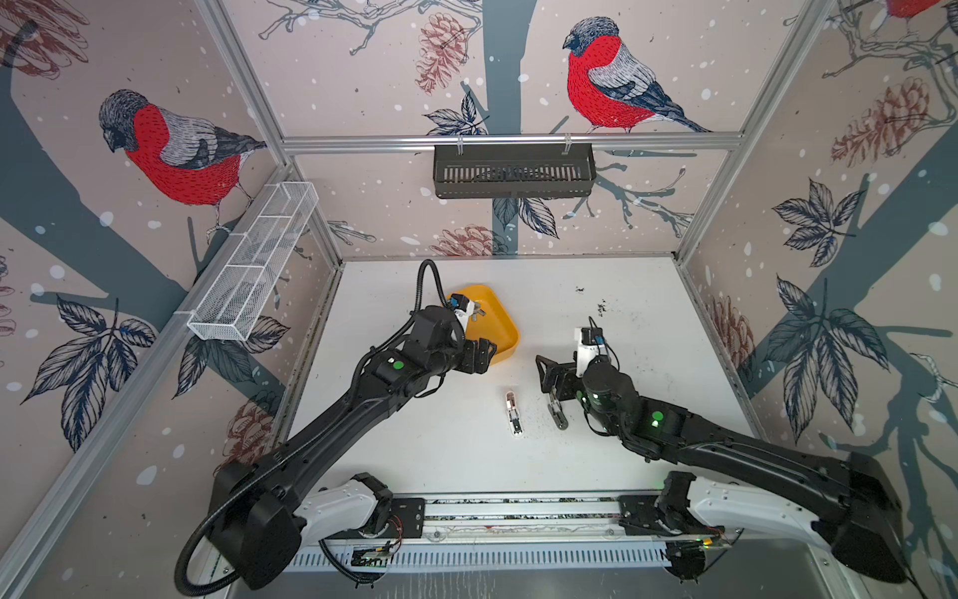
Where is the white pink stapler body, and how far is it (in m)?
(514, 417), 0.869 m
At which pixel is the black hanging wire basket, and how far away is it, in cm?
(568, 170), 95.2 cm
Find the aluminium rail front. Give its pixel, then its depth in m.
(573, 520), 0.759 m
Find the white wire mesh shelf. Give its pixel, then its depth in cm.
(228, 309), 71.1 cm
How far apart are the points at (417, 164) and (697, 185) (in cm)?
81.8
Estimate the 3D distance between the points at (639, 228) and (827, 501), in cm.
90.0
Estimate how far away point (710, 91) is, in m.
0.874
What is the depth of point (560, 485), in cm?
79.4
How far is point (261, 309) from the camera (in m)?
0.715
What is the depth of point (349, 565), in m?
0.706
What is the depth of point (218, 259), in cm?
73.4
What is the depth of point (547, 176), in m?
1.072
